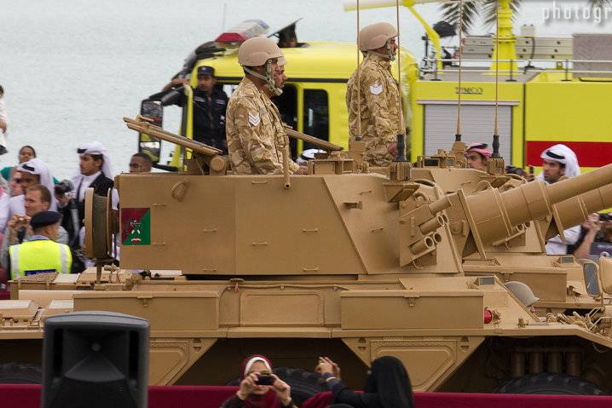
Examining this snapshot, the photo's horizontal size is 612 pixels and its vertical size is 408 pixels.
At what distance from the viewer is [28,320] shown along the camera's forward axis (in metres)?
23.9

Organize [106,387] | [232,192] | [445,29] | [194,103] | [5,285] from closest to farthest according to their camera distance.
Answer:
[106,387]
[232,192]
[5,285]
[194,103]
[445,29]

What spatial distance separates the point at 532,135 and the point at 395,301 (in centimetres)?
1520

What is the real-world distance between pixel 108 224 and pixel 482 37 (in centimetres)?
1938

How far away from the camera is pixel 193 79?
3900 centimetres

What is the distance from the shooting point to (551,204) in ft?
87.8

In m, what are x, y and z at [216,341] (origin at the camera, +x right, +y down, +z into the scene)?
(-0.65, 0.98, 23.30)

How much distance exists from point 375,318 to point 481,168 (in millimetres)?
8509

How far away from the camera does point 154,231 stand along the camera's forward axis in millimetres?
23606

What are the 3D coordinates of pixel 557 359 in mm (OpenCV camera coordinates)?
(1856, 1149, 23893)

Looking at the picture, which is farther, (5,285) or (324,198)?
(5,285)

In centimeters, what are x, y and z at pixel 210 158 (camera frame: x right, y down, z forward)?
(-70, -33, 2359)

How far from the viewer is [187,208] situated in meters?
23.6

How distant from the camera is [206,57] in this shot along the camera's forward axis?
39190 mm

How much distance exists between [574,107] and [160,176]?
49.0 ft

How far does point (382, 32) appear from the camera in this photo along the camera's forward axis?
2801 cm

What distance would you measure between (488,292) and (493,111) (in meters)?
13.7

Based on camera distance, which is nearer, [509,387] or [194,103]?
[509,387]

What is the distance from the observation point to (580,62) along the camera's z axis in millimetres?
39078

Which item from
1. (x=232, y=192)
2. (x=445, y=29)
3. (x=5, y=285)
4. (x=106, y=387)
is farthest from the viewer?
(x=445, y=29)

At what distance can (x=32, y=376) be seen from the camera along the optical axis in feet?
76.7

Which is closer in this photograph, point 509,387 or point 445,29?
point 509,387

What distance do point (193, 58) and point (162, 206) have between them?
53.0ft
